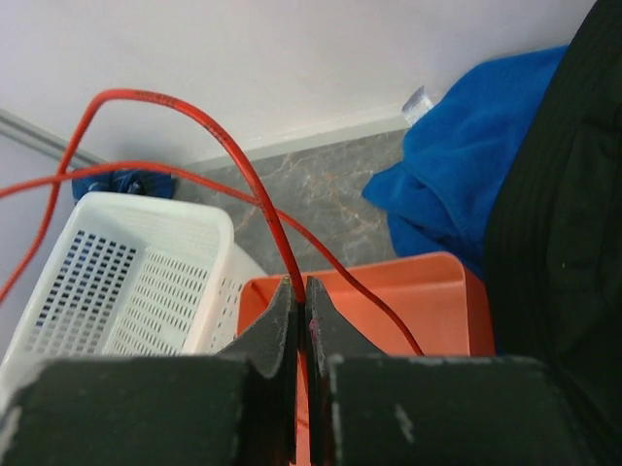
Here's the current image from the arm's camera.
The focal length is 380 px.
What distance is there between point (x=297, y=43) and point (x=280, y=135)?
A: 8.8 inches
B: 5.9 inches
B
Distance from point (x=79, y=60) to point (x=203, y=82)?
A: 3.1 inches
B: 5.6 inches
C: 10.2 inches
B
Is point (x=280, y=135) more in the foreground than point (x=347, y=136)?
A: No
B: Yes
A
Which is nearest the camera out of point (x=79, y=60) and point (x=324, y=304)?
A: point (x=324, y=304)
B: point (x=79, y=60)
A
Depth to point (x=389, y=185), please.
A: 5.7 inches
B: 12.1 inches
B
